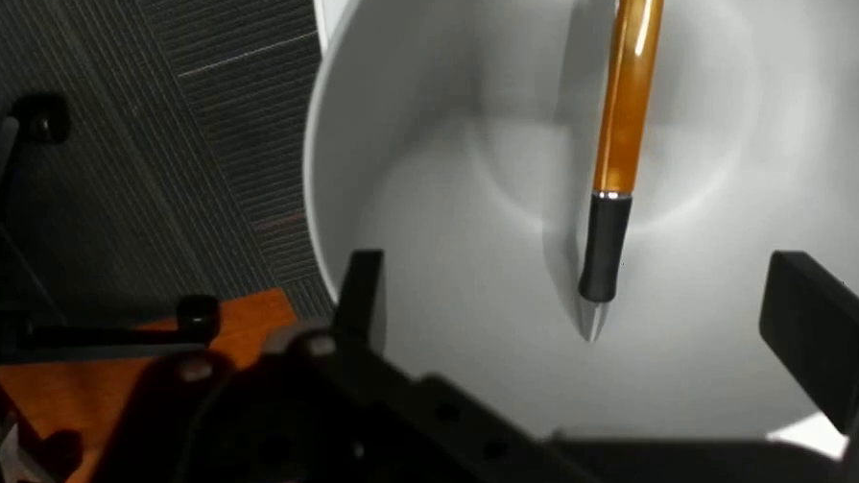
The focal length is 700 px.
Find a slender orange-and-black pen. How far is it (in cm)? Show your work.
Position in the image: (632, 85)
Opposite edges: (604, 87), (650, 93)
Size in the image = sqrt((650 - 604)**2 + (93 - 87)**2) = 46 px
True size ~ 1.3 cm
Depth = focal length * true size / size in the image = 700 * 1.3 / 46 = 19.8 cm
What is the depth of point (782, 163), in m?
0.23
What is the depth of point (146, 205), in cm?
107.5
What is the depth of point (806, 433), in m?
0.29
